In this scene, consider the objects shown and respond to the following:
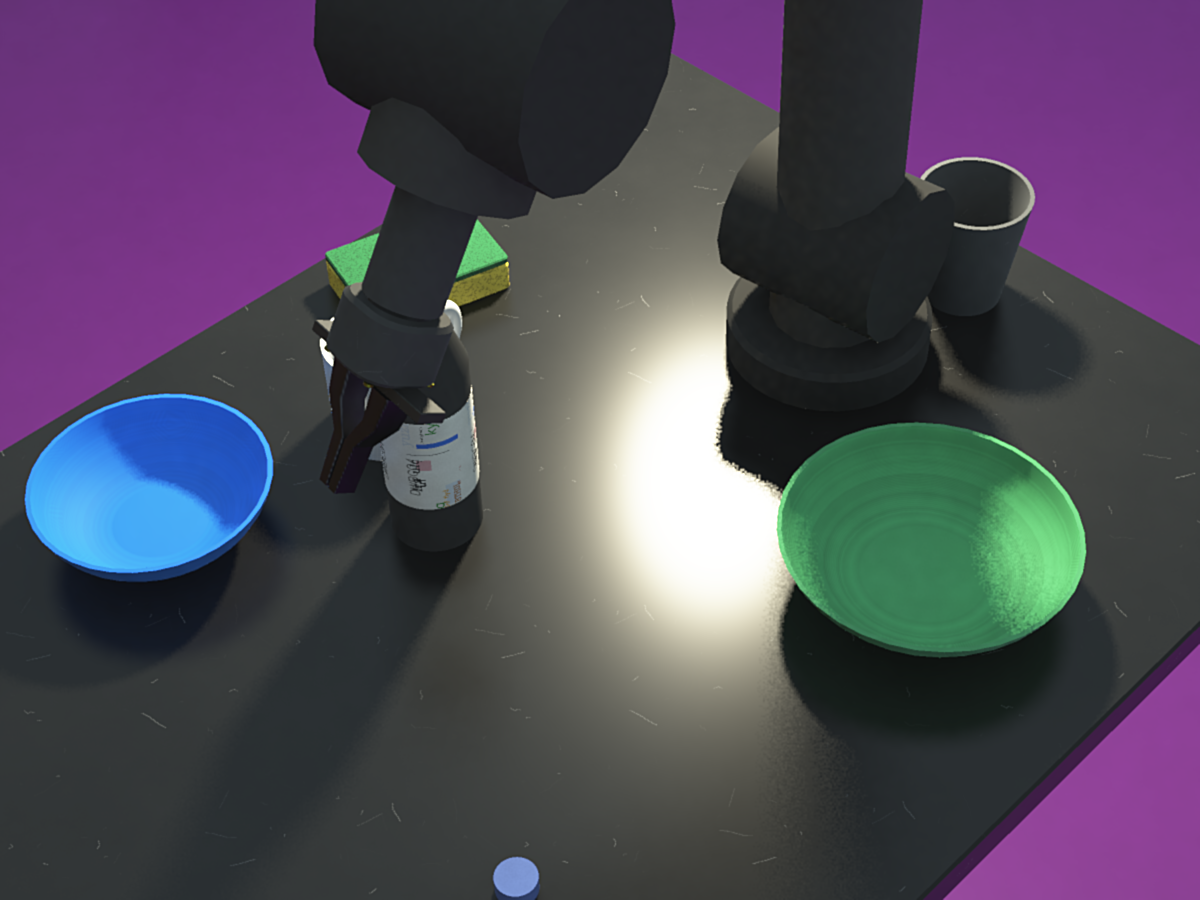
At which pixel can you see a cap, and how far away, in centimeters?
(516,880), 106.1 centimeters

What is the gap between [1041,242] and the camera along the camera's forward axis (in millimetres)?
2819

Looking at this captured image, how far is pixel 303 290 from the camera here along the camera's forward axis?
1.42m

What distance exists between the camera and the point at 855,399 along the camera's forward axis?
131.4cm

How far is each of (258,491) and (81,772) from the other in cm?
21.7

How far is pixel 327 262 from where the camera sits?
141.1 cm

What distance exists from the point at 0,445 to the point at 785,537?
164.7 centimetres

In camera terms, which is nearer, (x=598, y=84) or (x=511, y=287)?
(x=598, y=84)

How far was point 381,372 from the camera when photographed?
89.5 centimetres

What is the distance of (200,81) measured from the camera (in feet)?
10.30

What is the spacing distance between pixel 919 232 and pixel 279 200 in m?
1.81

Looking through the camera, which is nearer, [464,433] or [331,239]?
[464,433]

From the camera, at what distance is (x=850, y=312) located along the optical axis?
125.8cm

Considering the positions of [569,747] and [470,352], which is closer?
[569,747]

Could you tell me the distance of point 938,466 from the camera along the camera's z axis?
1.26 meters

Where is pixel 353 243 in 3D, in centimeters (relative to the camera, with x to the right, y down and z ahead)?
(-18.0, -15.1, 141.4)

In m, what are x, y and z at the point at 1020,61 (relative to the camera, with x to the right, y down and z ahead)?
(0.680, -0.628, 3.135)

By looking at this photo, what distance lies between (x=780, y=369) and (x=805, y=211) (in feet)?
0.39

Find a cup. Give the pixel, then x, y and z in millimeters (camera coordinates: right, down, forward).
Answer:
[979, 249], at (261, -138, 1334)
